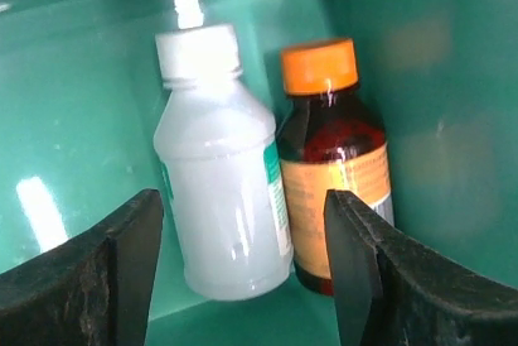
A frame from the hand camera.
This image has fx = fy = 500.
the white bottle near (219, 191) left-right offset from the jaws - Left 0.009 metres
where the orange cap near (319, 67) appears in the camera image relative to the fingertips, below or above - Above
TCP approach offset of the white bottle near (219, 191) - 0.018 metres
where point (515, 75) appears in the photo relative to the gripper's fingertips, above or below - Above
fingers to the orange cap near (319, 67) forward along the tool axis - 0.051 metres
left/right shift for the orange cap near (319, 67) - Right 0.027 metres
